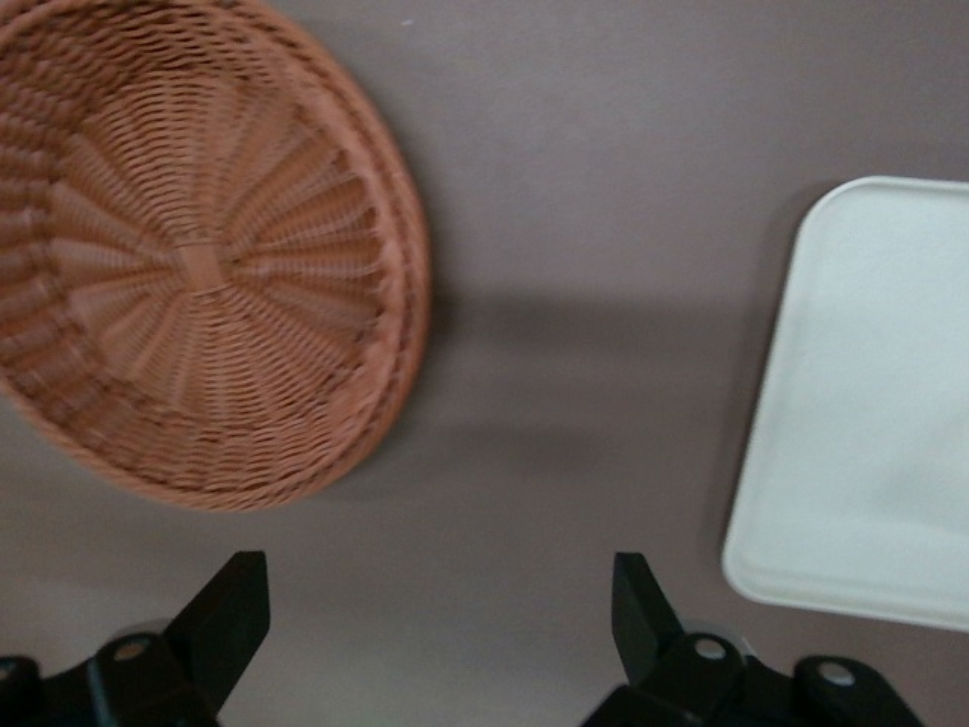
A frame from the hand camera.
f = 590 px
<question>Where is the basket at column 199, row 256 relative to my fingertips, in my own frame?</question>
<answer>left: 16.4 cm, up: 8.9 cm, forward: 21.3 cm</answer>
<question>lateral offset of the tray at column 871, row 408 from the gripper fingers?</question>
<answer>right: 24.1 cm</answer>
<question>how far is the tray at column 871, row 408 in front of gripper along the direction its pointing</question>
<answer>roughly 18.5 cm</answer>
